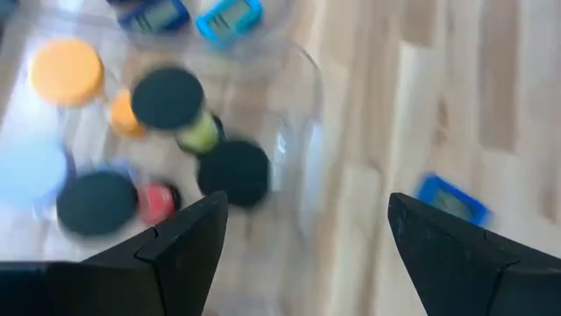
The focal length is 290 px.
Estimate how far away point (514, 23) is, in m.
0.318
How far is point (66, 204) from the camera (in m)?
0.168
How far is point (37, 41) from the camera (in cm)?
28.4
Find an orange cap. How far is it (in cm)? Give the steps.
Position in the image: (66, 67)
Edges: (66, 38), (66, 107)
Apparent size = 107 - 38 = 69 px
Real size: about 4.6 cm
Distance = focal length * real size / apparent size = 290 * 4.6 / 69 = 19.3 cm
